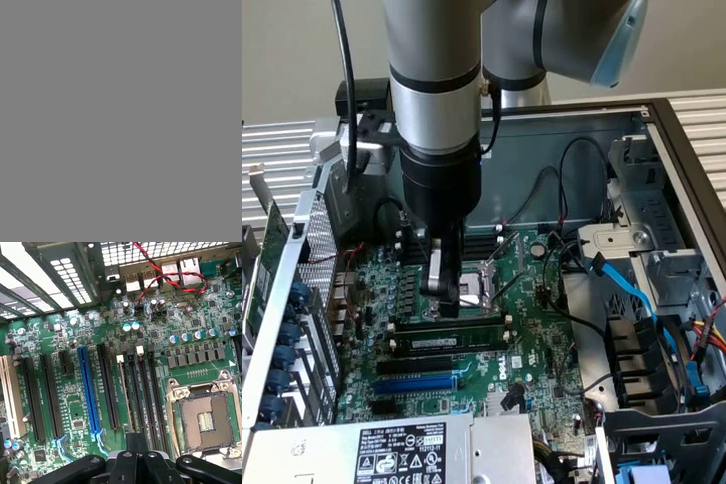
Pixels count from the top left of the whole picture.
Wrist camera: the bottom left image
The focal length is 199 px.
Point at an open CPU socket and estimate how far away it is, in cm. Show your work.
Position in the image: (204, 418)
Edges: (170, 429), (241, 417)
Apparent span = √((241 - 170)² + (429 - 417)²) = 72 px
True span ≈ 7.8 cm
Depth = focal length × true span / apparent span = 199 × 7.8 / 72 = 21.6 cm
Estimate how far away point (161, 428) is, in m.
0.210
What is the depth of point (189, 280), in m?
0.185
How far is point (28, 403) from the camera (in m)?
0.208
